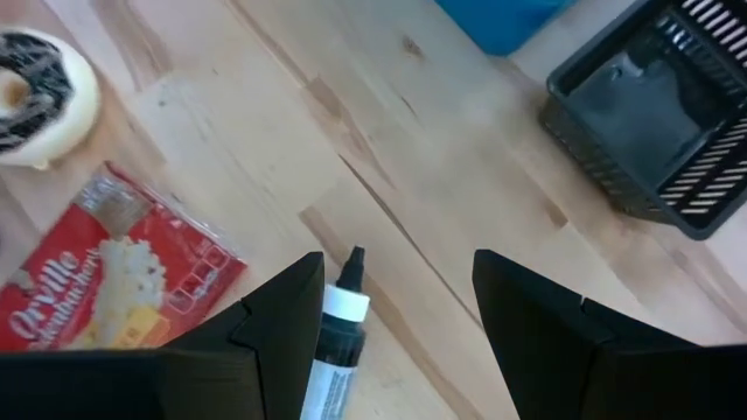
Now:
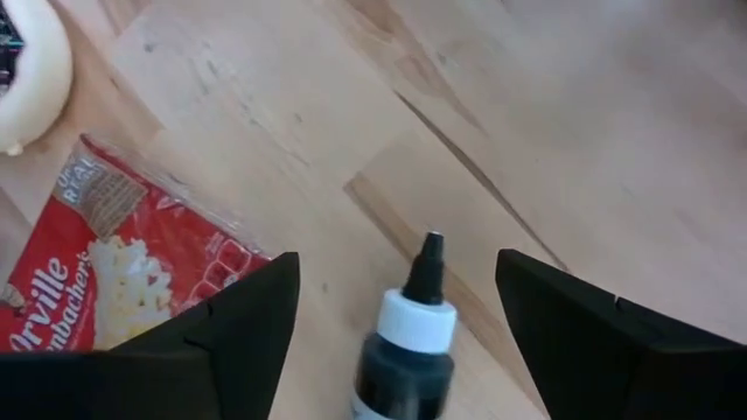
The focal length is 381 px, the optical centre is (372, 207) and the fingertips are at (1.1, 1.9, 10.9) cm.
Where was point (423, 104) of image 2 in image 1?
[357, 165]
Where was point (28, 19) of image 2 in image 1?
[77, 75]
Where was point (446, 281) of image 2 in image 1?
[364, 281]
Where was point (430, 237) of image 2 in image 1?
[355, 249]
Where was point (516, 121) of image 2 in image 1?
[414, 182]
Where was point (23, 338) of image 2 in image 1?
[26, 315]
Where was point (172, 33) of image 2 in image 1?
[182, 96]
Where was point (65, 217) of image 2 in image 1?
[83, 220]
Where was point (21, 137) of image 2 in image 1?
[50, 157]
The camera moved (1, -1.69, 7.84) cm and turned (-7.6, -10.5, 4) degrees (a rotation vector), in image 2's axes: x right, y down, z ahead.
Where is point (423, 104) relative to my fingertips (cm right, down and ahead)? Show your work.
Match in image 1: (357, 165)
Lens distortion: small
With the camera's turn undone = (357, 165) rotated by (7.6, 10.5, -4) degrees = (423, 111)
Parallax in y = 111 - 104 = 7 px, too small to triangulate
Depth ≈ 15.6 cm
Right of the camera = (x - centre x) × depth / focal length = (423 - 372) × 15.6 / 381 = 2.1 cm
Down from the camera = (y - centre y) × depth / focal length = (104 - 207) × 15.6 / 381 = -4.2 cm
Offset = (right, down, depth) - fingertips = (2.1, -4.2, 15.6) - (1.1, 1.9, 10.9) = (1.0, -6.1, 4.7) cm
Between the fingers? no
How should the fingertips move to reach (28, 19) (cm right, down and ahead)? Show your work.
Match in image 1: (77, 75)
Lens distortion: small
With the camera's turn undone = (77, 75) rotated by (7.6, 10.5, -4) degrees = (156, 52)
Parallax in x = 156 - 28 = 128 px
Pixels from centre = 156 - 372 = -216 px
Depth = (focal length × move right - pixels from centre × move ahead) / parallax = (381 × 1 - (-216) × 7.84) / 128 = (381 - (-1693.44)) / 128 = 2074.44 / 128 = 16.2 cm
Right of the camera ≈ -14.8 cm
Down from the camera ≈ -8.1 cm
Offset = (right, down, depth) - fingertips = (-14.8, -8.1, 16.2) - (1.1, 1.9, 10.9) = (-15.9, -10.0, 5.3) cm
Between the fingers? no
